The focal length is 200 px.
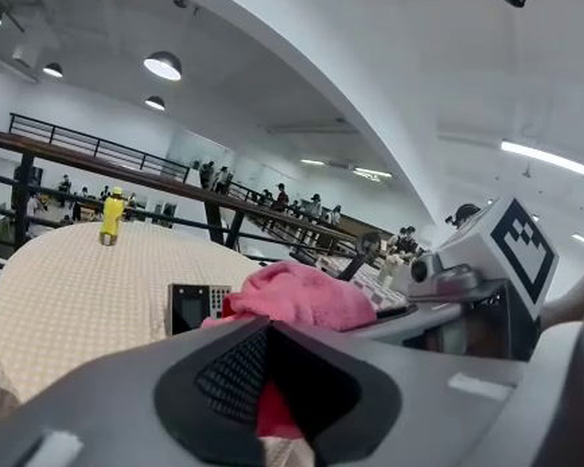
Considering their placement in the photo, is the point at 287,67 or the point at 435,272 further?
the point at 287,67

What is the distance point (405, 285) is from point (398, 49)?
2970mm

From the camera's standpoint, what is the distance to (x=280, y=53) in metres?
1.333

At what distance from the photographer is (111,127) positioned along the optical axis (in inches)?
178.46

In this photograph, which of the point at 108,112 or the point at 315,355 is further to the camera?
the point at 108,112

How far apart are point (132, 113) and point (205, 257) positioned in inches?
295.65

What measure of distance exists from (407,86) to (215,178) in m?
6.728

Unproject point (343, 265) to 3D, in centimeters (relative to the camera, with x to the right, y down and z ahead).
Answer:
(52.0, 32.5, 201.8)

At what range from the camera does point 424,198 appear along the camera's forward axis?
439.5 centimetres

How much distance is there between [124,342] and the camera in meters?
0.325

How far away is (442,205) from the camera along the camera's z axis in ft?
19.838

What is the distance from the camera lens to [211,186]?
7294 millimetres

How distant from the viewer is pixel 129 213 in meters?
1.021

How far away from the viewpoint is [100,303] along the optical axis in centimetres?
36.8

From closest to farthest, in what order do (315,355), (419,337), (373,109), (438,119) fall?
(315,355)
(419,337)
(373,109)
(438,119)

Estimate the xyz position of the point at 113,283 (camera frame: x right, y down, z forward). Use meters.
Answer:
(-0.510, 0.156, 0.450)

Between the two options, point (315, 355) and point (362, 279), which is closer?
point (315, 355)

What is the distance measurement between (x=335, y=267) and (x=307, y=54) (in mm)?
1882

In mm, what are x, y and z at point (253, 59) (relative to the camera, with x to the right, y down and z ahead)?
(-746, -3828, 3508)

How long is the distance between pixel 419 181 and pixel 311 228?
3212 mm

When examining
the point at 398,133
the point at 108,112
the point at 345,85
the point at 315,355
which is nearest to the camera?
the point at 315,355

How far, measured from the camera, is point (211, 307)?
48.2 centimetres

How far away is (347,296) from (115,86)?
771.9 centimetres
